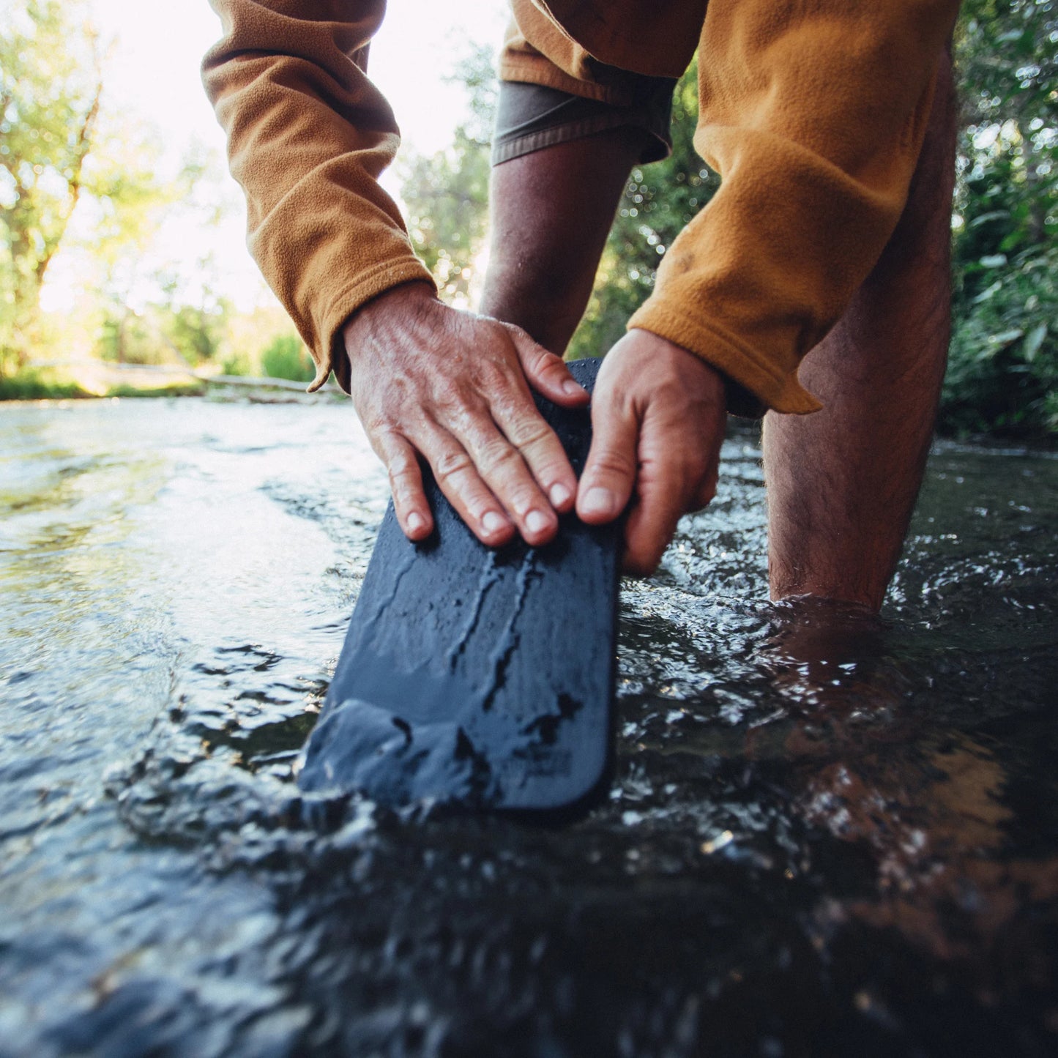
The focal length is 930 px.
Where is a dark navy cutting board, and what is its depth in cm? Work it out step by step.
Location: (479, 665)
Endpoints: (387, 804), (597, 360)
Size in pixels = √((597 - 387)² + (804 - 360)²) = 491 px
True size ≈ 32.0 cm
Distance from the camera = focal length × true size / size in pixels = 930 × 32.0 / 491 = 60.6 cm
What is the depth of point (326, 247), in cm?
84.0
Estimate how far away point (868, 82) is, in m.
0.670
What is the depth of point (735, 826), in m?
0.534
